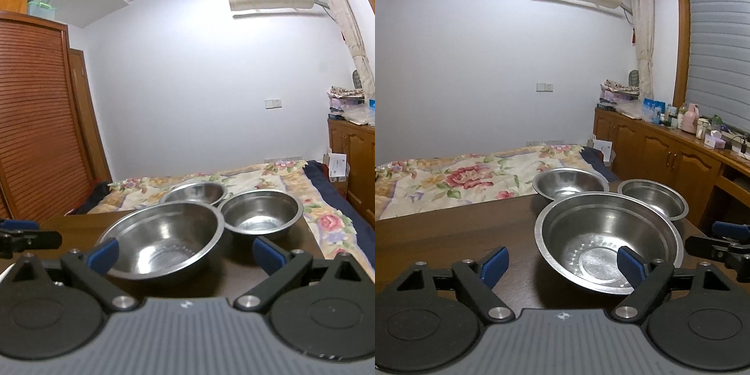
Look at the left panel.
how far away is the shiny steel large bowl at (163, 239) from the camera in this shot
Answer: Close to 0.33 metres.
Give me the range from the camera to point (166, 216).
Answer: Point (166, 216) sits about 0.33 metres away.
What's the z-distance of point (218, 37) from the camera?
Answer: Its depth is about 1.74 metres.
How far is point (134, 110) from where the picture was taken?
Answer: 2.17 metres from the camera.
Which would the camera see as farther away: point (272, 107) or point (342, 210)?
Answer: Point (272, 107).
